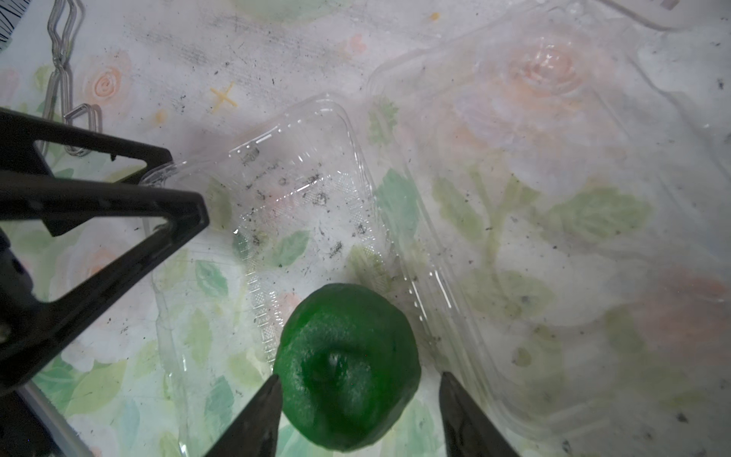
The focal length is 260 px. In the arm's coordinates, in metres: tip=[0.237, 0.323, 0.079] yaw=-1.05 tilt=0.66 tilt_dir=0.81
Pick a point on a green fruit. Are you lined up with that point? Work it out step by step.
Green fruit: pixel (346, 365)
Spot straight below the gripper: (368, 370)
Offset right in the picture ≈ -0.010 m
Offset up in the picture ≈ 0.001 m
Picture right, in the arm's axes = (cos(yaw), sin(yaw)) = (cos(-1.05), sin(-1.05)) = (0.498, -0.867)
Picture up, in the arm's axes = (-sin(yaw), cos(yaw)) = (0.867, 0.498)
Move = offset right · picture right + offset up · picture up = -0.010 · (0.498, -0.867) + 0.001 · (0.867, 0.498) = (-0.004, 0.009) m
Target = tip + move = (0.237, 0.323) + (-0.004, 0.009) = (0.233, 0.332) m
Distance to move = √((-0.004)² + 0.009²) = 0.010 m
Lined up (within 0.02 m)? 0.010 < 0.02, so yes
